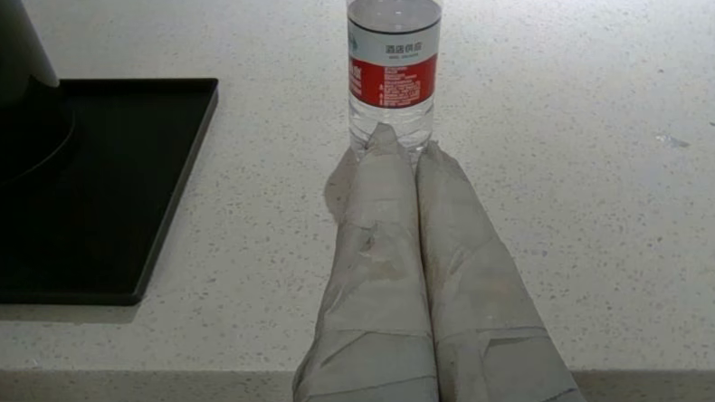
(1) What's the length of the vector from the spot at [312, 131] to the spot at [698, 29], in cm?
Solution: 41.4
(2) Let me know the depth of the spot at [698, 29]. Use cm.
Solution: 58.3
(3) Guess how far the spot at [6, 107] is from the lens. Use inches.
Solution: 15.9
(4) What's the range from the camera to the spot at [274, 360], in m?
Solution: 0.327
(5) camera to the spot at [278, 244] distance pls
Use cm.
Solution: 39.0
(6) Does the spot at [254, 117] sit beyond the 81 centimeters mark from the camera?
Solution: No.
